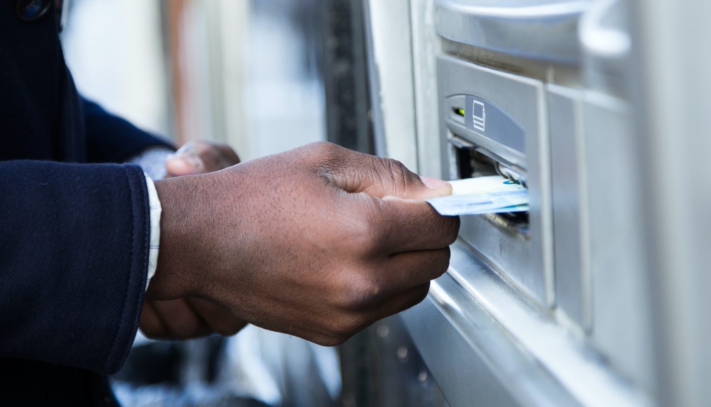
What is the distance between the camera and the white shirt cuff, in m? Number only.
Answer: 0.587
